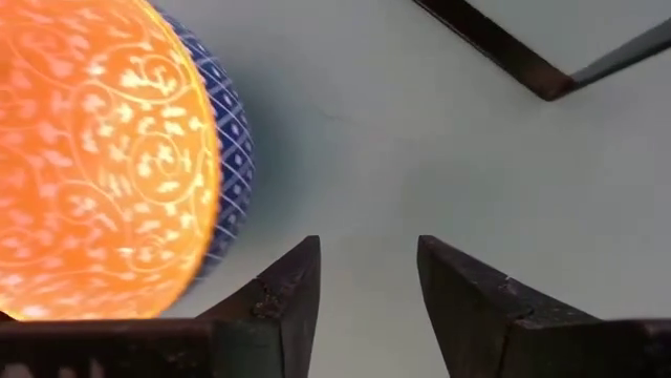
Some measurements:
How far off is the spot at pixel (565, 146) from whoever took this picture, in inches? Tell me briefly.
In camera coordinates, the spot at pixel (565, 146) has a depth of 5.1 in.
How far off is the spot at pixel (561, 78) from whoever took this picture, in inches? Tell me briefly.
In camera coordinates, the spot at pixel (561, 78) has a depth of 5.0 in.
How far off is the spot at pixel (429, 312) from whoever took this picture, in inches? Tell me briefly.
In camera coordinates, the spot at pixel (429, 312) has a depth of 3.8 in.
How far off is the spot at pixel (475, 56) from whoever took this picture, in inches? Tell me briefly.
In camera coordinates, the spot at pixel (475, 56) has a depth of 5.2 in.
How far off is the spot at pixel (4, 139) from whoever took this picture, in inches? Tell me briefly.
In camera coordinates, the spot at pixel (4, 139) has a depth of 4.6 in.
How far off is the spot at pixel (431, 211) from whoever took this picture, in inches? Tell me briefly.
In camera coordinates, the spot at pixel (431, 211) has a depth of 5.6 in.
